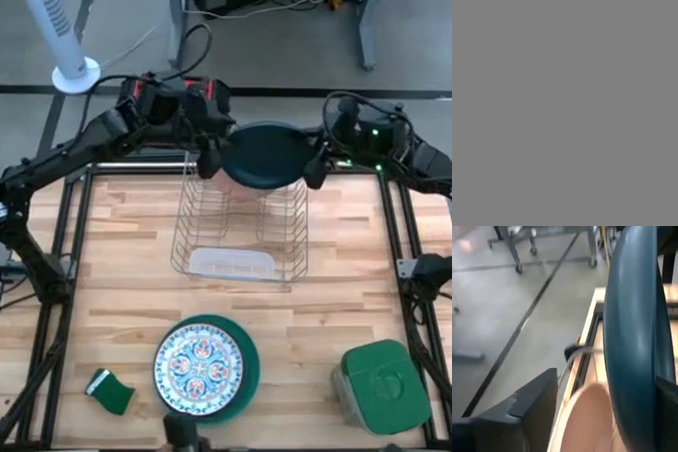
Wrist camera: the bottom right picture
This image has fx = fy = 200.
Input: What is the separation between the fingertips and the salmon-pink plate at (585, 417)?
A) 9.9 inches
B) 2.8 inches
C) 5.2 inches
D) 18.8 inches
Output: A
